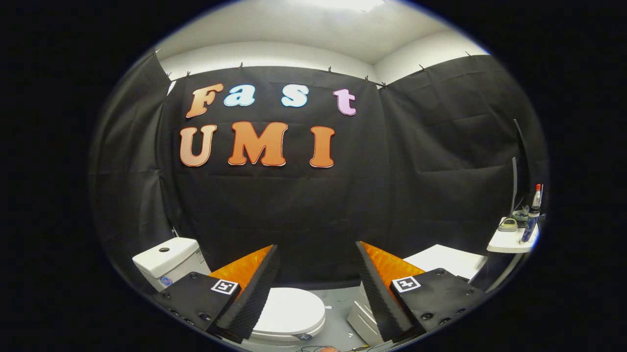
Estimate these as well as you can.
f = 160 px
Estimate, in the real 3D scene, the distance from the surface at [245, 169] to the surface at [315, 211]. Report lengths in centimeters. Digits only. 57.2
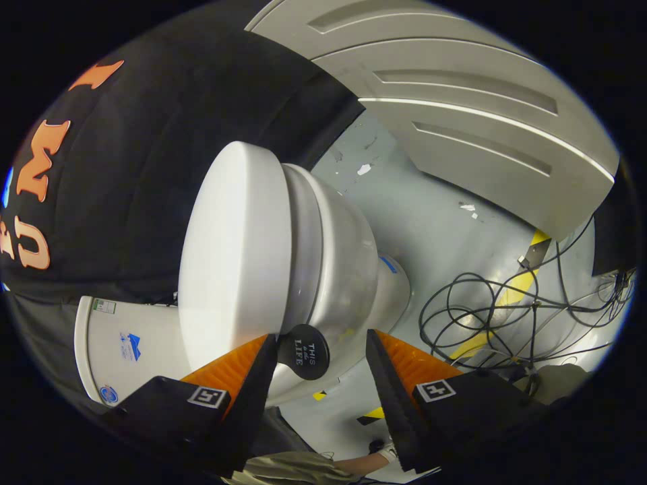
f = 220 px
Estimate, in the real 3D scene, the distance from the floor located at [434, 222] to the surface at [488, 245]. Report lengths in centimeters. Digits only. 15.8
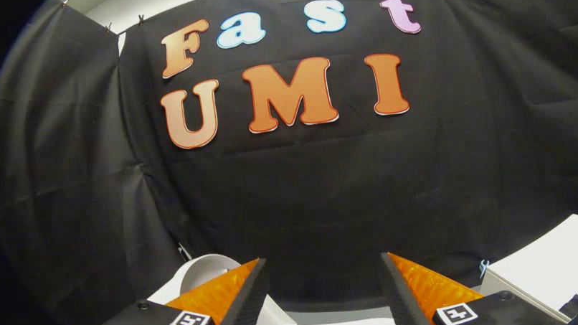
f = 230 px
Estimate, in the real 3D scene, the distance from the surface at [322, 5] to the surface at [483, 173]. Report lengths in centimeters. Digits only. 131.9
